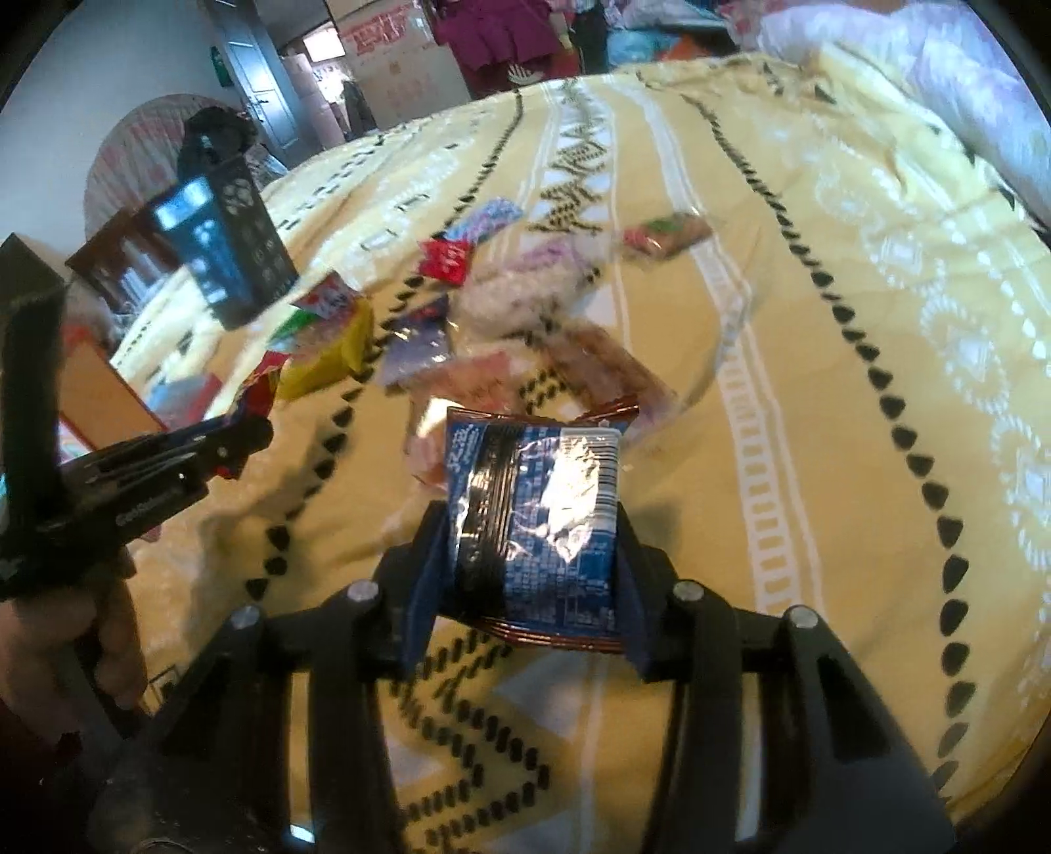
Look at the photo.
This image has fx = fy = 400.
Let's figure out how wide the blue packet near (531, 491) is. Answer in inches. 1.8 in
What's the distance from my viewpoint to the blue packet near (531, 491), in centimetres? 10.9 cm
